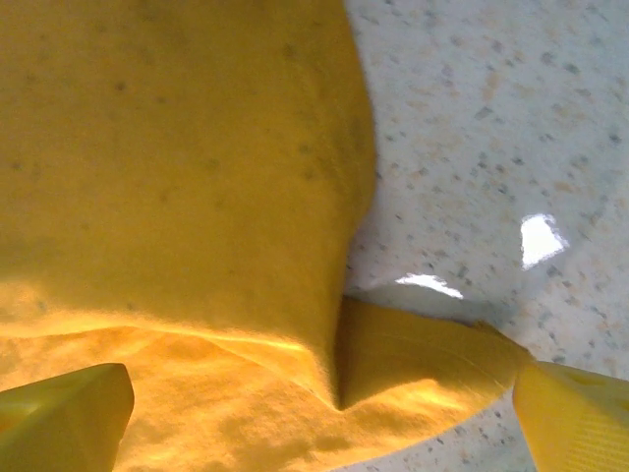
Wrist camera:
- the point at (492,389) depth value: 12 cm
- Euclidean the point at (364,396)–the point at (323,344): 2 cm
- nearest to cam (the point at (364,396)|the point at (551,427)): the point at (551,427)
